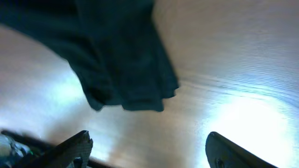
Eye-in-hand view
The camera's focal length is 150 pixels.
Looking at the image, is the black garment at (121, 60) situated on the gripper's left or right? Left.
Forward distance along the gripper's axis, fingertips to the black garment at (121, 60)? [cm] About 19.8 cm.
